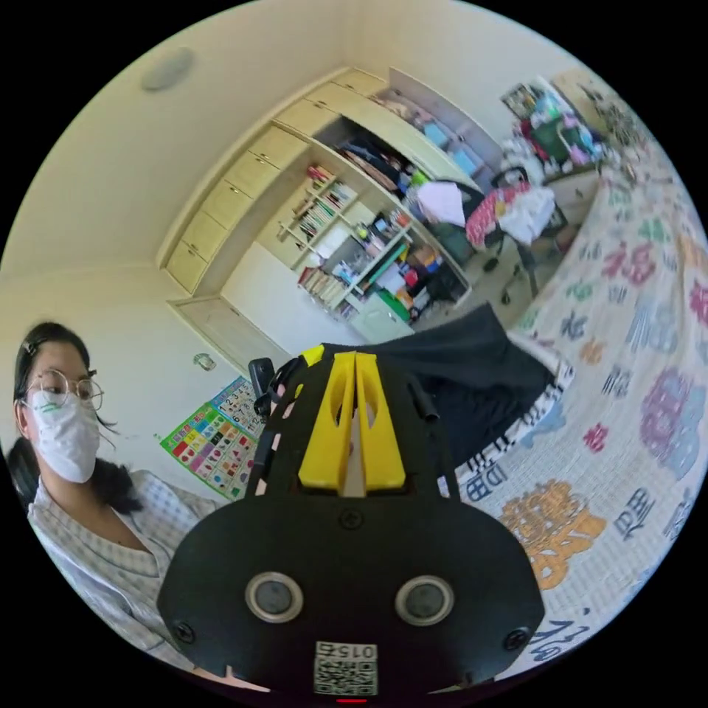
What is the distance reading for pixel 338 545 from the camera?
1.52 inches

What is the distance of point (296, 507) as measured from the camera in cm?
4.6

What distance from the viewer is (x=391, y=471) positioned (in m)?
0.061

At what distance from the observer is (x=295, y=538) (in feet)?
0.130

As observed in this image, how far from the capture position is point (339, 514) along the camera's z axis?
45mm

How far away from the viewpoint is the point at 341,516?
0.045 meters

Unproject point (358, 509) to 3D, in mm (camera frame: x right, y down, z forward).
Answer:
(1, 40, 46)

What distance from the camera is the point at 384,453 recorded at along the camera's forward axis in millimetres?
67

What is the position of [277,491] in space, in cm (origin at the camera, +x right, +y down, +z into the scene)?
(-2.4, 4.2, 5.5)

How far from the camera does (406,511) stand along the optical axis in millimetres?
45

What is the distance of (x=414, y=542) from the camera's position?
38mm

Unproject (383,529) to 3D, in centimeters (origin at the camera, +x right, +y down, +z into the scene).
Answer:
(0.8, 4.3, 4.2)
